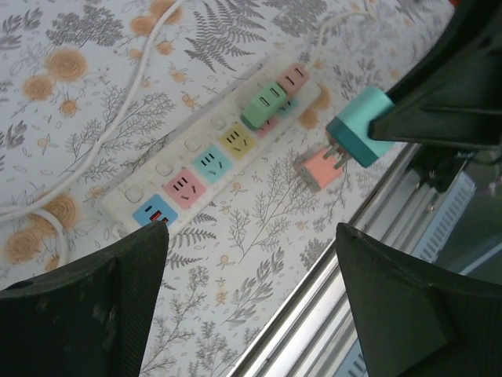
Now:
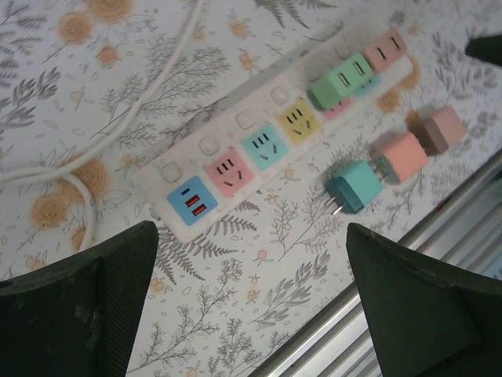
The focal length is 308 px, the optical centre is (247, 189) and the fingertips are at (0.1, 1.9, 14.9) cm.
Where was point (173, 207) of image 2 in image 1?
[139, 223]
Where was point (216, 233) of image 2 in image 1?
[181, 245]
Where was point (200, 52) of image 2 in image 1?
[148, 97]
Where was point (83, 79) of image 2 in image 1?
[48, 128]
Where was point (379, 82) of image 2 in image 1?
[297, 104]
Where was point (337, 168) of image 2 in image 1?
[277, 177]
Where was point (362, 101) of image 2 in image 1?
[286, 120]
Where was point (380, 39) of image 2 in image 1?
[288, 70]
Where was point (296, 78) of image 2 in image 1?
[229, 107]
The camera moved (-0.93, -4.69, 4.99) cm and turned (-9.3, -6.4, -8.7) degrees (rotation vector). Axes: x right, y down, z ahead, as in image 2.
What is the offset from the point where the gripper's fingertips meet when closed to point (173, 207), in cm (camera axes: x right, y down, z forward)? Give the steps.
In image 1: (139, 223)
Lens distortion: small
Without the rotation = (139, 223) rotated by (9.3, 6.4, 8.7) degrees = (176, 159)
Disparity in y = 159 - 207 = -48 px
Pixels from centre = 159 - 189 = -30 px
Depth = (focal length * move down - pixels from centre * move ahead) / disparity = (308 * (-4.69) - (-30) * 4.99) / (-48) = (-1444.52 - (-149.7)) / (-48) = -1294.82 / (-48) = 27.0 cm
Right of the camera = (x - centre x) * depth / focal length = (173 - 247) * 27.0 / 308 = -6.5 cm
Down from the camera = (y - centre y) * depth / focal length = (207 - 189) * 27.0 / 308 = 1.6 cm
Offset = (right, down, depth) - fingertips = (-6.5, 1.6, 27.0) - (0.1, 1.9, 14.9) = (-6.6, -0.3, 12.1) cm
Between the fingers? no
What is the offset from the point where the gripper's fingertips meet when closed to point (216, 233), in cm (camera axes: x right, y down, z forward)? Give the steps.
In image 1: (181, 245)
Lens distortion: small
Without the rotation = (181, 245) rotated by (9.3, 6.4, 8.7) degrees = (213, 186)
Disparity in y = 186 - 233 = -47 px
Pixels from centre = 186 - 189 = -3 px
Depth = (focal length * move down - pixels from centre * move ahead) / disparity = (308 * (-4.69) - (-3) * 4.99) / (-47) = (-1444.52 - (-14.97)) / (-47) = -1429.55 / (-47) = 30.4 cm
Right of the camera = (x - centre x) * depth / focal length = (216 - 247) * 30.4 / 308 = -3.1 cm
Down from the camera = (y - centre y) * depth / focal length = (233 - 189) * 30.4 / 308 = 4.3 cm
Offset = (right, down, depth) - fingertips = (-3.1, 4.3, 30.4) - (0.1, 1.9, 14.9) = (-3.2, 2.4, 15.5) cm
Between the fingers? no
